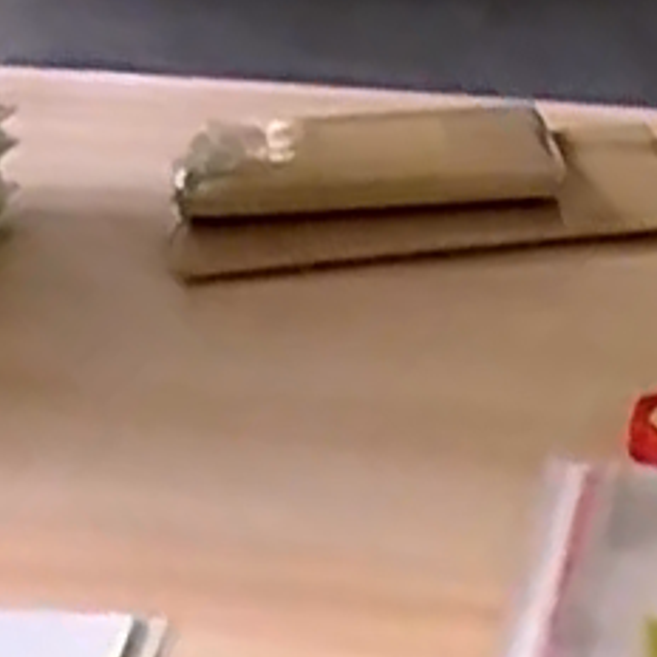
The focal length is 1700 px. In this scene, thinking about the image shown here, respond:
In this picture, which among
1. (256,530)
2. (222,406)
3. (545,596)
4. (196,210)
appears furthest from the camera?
(196,210)

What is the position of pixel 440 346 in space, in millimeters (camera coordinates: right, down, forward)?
(71, 12, 1078)

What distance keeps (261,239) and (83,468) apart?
26.7cm

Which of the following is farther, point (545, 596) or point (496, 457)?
point (496, 457)

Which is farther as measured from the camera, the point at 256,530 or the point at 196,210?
the point at 196,210

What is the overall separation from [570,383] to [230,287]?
0.247m

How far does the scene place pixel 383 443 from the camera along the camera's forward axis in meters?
0.976

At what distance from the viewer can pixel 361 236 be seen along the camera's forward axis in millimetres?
1194

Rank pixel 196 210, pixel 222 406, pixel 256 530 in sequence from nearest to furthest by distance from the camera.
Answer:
pixel 256 530
pixel 222 406
pixel 196 210

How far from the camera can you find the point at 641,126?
1.286 meters

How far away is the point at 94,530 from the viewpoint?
94.6cm

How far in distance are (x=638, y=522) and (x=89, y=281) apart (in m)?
0.428

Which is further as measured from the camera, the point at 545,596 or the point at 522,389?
the point at 522,389

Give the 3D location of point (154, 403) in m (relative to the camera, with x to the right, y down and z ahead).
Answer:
(-0.103, 0.045, 1.018)

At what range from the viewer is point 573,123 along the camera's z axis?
1274 mm

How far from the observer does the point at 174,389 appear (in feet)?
3.398

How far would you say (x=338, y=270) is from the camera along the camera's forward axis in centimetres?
116.8

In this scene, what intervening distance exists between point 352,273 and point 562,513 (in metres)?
0.333

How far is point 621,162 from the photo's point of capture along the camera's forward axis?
4.023 ft

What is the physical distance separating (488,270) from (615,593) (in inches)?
15.39

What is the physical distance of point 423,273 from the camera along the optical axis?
46.07 inches

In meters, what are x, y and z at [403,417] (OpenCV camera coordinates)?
(0.044, 0.053, 1.000)

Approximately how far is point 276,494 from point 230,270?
0.809 ft
